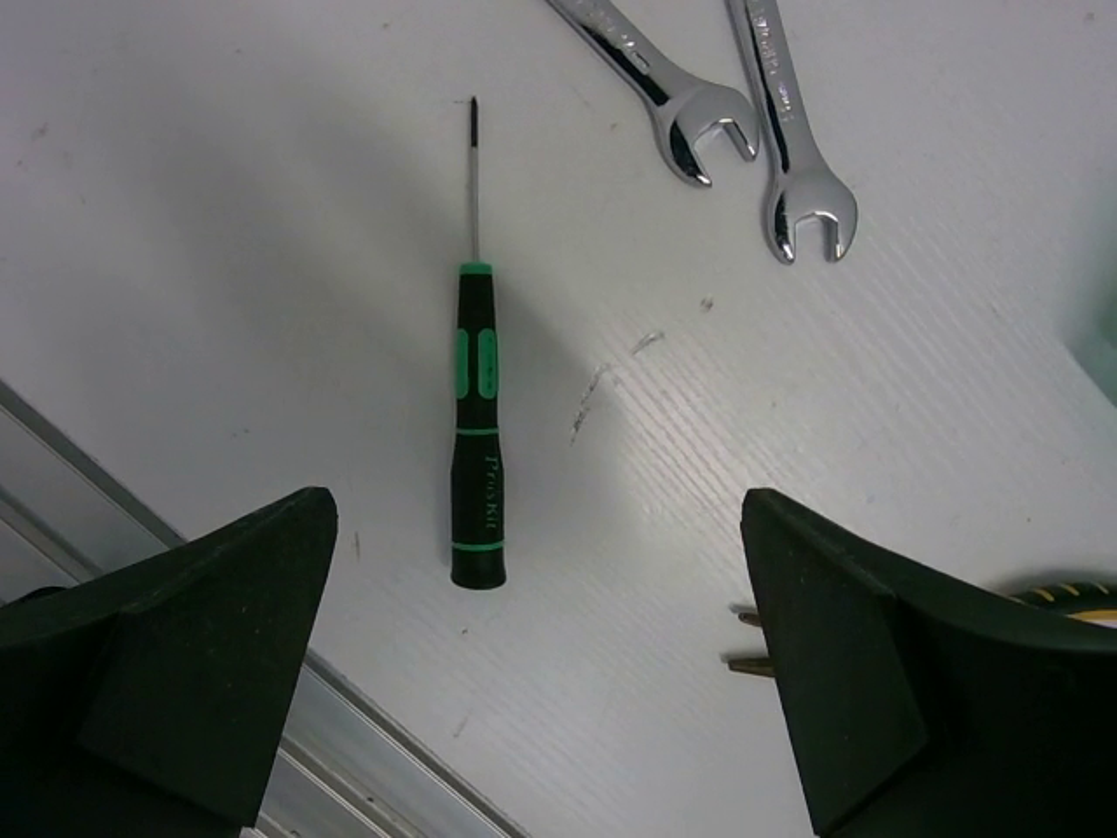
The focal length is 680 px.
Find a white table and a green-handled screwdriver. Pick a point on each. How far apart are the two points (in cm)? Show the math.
White table: pixel (210, 210), depth ≈ 19.5 cm
Green-handled screwdriver: pixel (477, 446), depth ≈ 20.0 cm
Difference in the image plane ≈ 10.3 cm
Depth difference = 20.0 − 19.5 = 0.5 cm
Straight-line distance = √(difference in the image plane² + depth difference²) = √(10.3² + 0.5²) = 10.3 cm
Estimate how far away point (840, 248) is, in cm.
21.4
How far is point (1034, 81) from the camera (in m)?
0.22
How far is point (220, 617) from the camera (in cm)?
10.1
